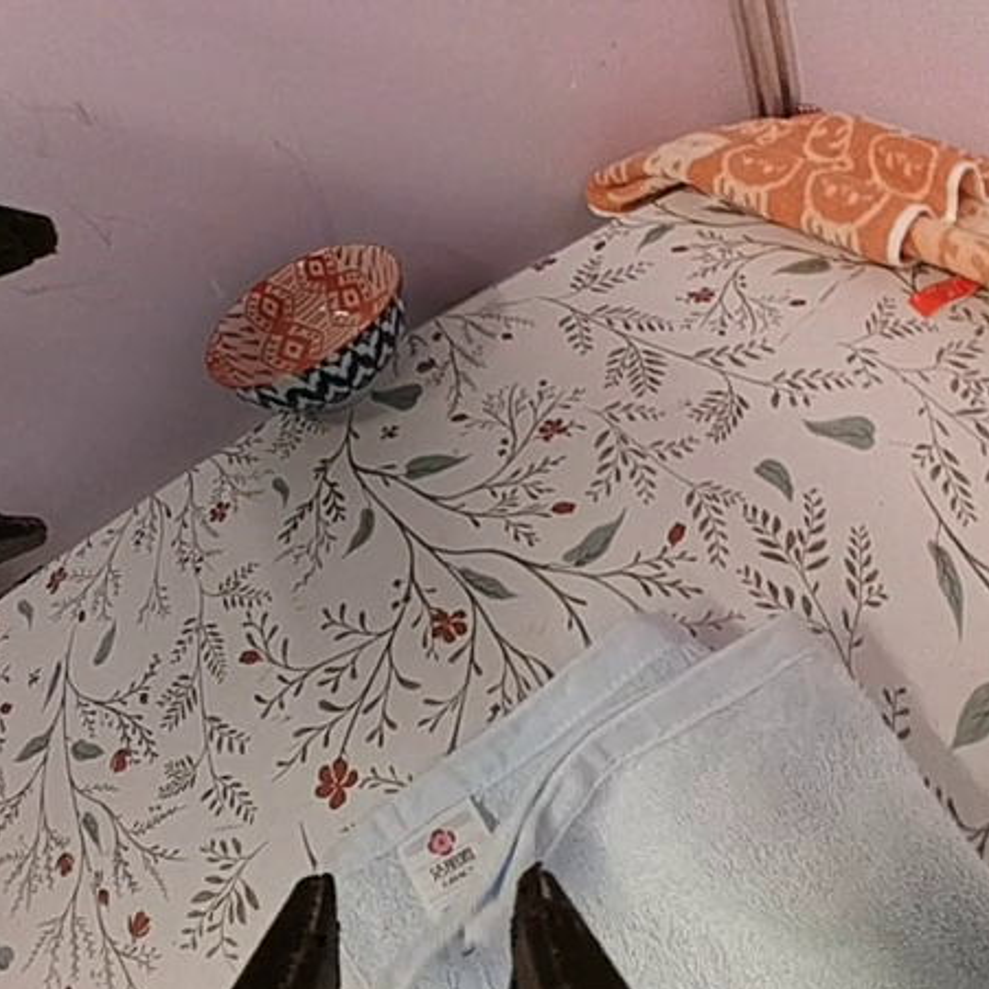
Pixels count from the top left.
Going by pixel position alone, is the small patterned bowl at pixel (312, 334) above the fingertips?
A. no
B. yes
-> B.
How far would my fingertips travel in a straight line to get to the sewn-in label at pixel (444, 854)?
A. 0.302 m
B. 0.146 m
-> B.
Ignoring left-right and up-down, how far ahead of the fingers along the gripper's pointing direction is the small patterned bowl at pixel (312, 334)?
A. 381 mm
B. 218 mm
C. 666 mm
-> A.
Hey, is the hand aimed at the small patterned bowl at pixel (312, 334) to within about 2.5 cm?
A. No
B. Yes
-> A.
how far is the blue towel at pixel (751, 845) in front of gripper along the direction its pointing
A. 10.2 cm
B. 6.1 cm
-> B.
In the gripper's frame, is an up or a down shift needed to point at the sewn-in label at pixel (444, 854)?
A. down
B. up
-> A.
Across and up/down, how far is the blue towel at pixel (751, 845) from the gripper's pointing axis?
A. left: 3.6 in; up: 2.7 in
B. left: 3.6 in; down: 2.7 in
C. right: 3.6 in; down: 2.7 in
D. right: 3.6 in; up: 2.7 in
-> C.
